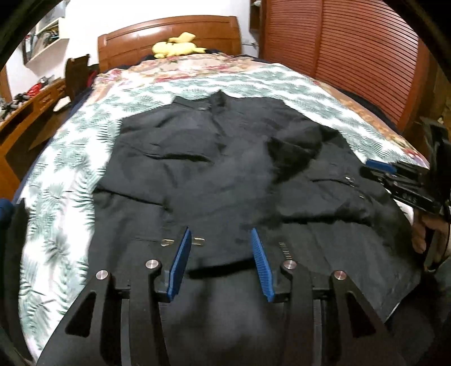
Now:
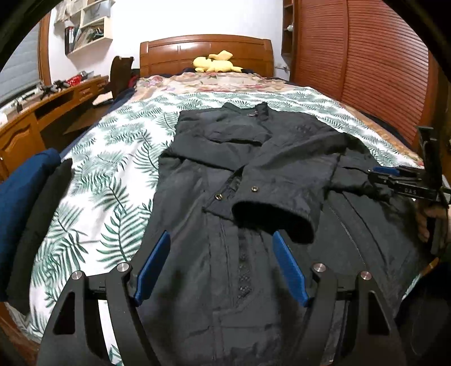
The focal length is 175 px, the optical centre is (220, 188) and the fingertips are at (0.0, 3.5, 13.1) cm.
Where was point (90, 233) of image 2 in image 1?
[48, 293]
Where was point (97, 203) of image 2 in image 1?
[45, 260]
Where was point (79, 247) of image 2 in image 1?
[43, 308]
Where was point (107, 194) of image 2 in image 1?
[51, 250]
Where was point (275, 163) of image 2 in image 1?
[215, 190]
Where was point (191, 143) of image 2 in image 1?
[124, 168]
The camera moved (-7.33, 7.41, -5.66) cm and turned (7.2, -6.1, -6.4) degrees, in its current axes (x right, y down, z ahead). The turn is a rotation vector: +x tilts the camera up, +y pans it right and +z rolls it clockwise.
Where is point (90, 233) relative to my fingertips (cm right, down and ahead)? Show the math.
Same point in image 1: (48, 293)
Lens distortion: too large to triangulate
Depth ≈ 17.5 cm
Right of the camera ≈ -16.9 cm
Down from the camera ≈ 5.8 cm
From the fingertips = (right, down, depth) − fingertips = (-16.9, 5.8, 17.5) − (0.0, 3.5, 13.1) = (-16.9, 2.3, 4.4) cm
Between the fingers? no
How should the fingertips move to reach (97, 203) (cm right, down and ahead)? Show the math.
Same point in image 1: (45, 260)
Lens distortion: too large to triangulate
Depth ≈ 20.8 cm
Right of the camera ≈ -18.0 cm
Down from the camera ≈ 2.2 cm
From the fingertips = (right, down, depth) − fingertips = (-18.0, 2.2, 20.8) − (0.0, 3.5, 13.1) = (-18.0, -1.3, 7.7) cm
Between the fingers? no
